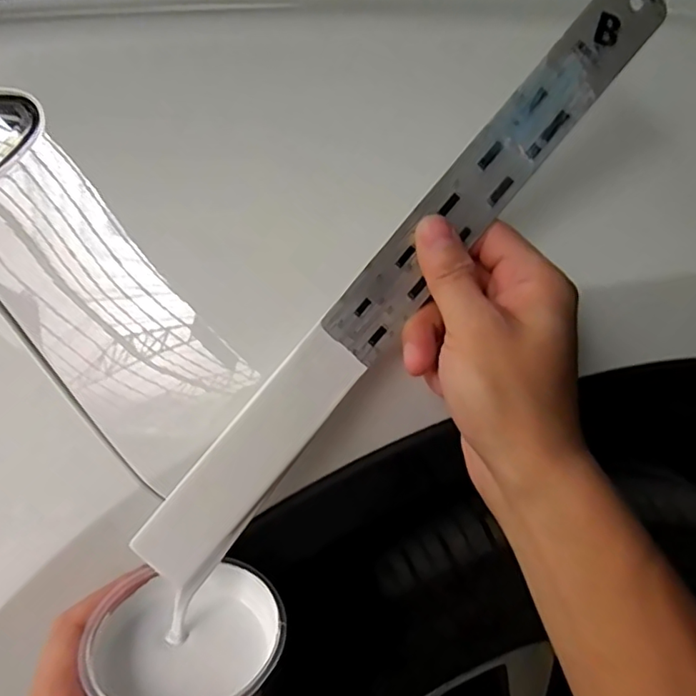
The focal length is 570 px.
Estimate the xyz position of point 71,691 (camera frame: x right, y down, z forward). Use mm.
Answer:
(-117, 146, 238)

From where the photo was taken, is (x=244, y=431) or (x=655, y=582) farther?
(x=244, y=431)

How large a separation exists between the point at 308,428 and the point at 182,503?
0.214ft

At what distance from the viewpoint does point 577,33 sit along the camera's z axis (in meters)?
0.26

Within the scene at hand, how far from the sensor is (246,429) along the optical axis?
0.837 feet

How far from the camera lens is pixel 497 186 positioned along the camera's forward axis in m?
0.26

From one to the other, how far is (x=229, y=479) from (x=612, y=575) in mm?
156

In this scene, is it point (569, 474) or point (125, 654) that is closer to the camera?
point (569, 474)

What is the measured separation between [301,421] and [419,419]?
72 mm

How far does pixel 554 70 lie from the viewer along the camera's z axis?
25.7 centimetres

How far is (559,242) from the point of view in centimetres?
30.5

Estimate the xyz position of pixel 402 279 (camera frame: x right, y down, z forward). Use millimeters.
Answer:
(25, -31, 259)

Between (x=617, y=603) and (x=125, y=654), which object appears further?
(x=125, y=654)

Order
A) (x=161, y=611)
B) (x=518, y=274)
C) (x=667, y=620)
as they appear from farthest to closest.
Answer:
(x=161, y=611), (x=518, y=274), (x=667, y=620)

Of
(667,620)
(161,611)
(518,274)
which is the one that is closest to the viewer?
(667,620)

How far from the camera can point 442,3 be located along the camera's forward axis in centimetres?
39.5

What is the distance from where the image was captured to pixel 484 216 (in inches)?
10.30

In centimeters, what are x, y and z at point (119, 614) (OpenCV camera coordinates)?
(-11.1, 13.0, 27.4)

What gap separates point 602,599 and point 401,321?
13.3cm

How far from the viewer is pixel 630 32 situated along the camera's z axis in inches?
10.29

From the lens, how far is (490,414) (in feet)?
0.72

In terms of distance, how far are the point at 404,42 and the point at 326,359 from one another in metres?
0.27

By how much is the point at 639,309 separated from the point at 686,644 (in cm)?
17.9
